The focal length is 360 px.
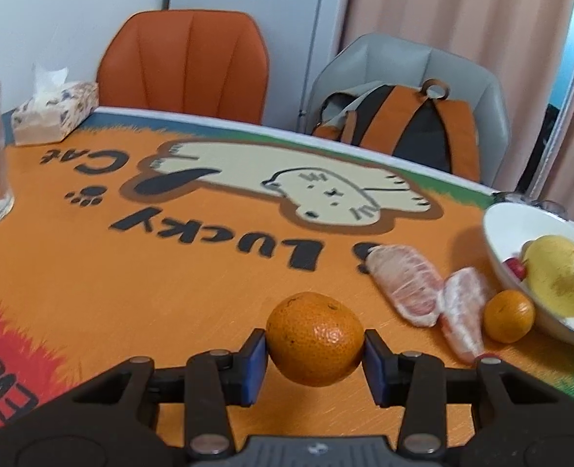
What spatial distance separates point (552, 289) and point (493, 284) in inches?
2.38

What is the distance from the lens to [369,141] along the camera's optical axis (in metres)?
0.678

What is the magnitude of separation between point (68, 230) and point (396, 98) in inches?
26.63

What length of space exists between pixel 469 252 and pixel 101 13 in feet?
3.214

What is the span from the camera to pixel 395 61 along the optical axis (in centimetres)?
78.4

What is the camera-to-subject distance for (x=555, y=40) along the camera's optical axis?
105.8 centimetres

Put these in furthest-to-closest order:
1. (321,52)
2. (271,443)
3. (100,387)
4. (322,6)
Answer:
1. (321,52)
2. (322,6)
3. (100,387)
4. (271,443)

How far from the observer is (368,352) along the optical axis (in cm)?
12.9

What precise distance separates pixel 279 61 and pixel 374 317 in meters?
0.942

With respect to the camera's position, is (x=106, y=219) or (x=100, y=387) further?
(x=106, y=219)

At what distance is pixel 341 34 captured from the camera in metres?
1.302

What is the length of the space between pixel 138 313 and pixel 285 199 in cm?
18.7

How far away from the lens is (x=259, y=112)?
3.108ft

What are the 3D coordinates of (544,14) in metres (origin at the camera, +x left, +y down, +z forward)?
(-1.045, -0.946, 1.020)

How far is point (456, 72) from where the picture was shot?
74.3cm

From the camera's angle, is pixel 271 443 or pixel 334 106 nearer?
pixel 271 443

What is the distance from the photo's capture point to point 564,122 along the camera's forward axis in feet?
3.932

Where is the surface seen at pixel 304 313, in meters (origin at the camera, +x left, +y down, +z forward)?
(-0.006, 0.030, 0.135)

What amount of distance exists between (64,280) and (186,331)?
10.8 cm

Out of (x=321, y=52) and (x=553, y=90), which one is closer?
(x=321, y=52)

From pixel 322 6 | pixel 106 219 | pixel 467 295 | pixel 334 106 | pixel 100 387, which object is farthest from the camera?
pixel 322 6

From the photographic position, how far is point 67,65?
2.264 feet

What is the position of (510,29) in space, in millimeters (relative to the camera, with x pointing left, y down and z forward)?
(-893, -861, 1106)
